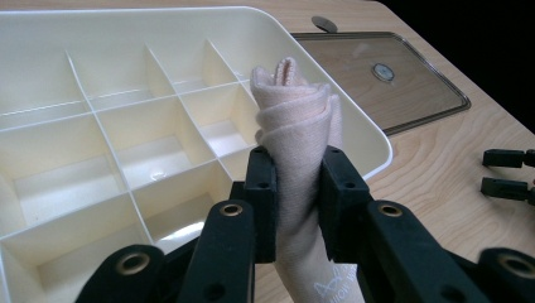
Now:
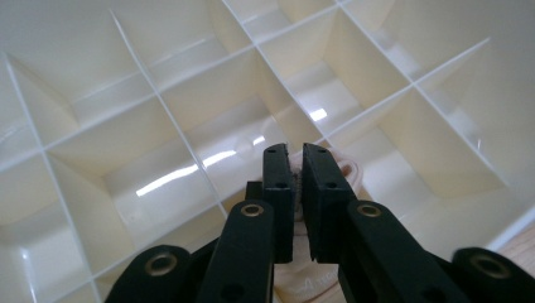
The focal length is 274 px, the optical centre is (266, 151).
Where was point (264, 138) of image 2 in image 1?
[176, 168]
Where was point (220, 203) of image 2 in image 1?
[131, 193]
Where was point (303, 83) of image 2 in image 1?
[213, 133]
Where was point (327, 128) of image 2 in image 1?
[228, 164]
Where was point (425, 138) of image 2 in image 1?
hidden
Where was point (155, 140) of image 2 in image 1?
[79, 155]
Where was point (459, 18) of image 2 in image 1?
hidden
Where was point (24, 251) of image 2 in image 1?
out of view
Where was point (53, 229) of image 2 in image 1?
out of view
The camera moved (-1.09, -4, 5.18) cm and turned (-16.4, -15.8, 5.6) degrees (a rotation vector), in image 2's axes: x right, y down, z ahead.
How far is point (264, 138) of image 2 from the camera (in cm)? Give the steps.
Match in image 1: (176, 168)
Lens distortion: small
Without the rotation = (176, 168) rotated by (16.4, 15.8, -5.6) degrees = (252, 94)
Disparity in y = 94 - 138 = -44 px
Pixels from centre = 94 - 151 = -57 px
Depth = (focal length * move down - pixels from centre * move ahead) / disparity = (274 * (-4) - (-57) * 5.18) / (-44) = (-1096 - (-295.26)) / (-44) = -800.74 / (-44) = 18.2 cm
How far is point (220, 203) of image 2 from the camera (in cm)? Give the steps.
Match in image 1: (131, 193)
Lens distortion: small
Without the rotation = (131, 193) rotated by (16.4, 15.8, -5.6) degrees = (217, 122)
Disparity in y = 122 - 203 = -81 px
Pixels from centre = 122 - 151 = -29 px
Depth = (focal length * move down - pixels from centre * move ahead) / disparity = (274 * (-4) - (-29) * 5.18) / (-81) = (-1096 - (-150.22)) / (-81) = -945.78 / (-81) = 11.7 cm
